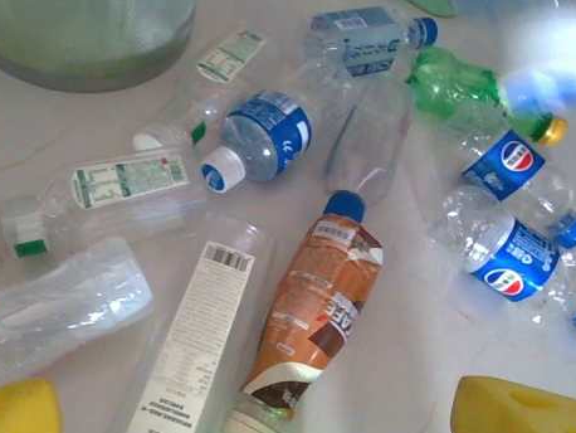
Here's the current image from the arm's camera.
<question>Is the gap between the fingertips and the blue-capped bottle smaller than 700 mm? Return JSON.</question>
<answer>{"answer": true}</answer>
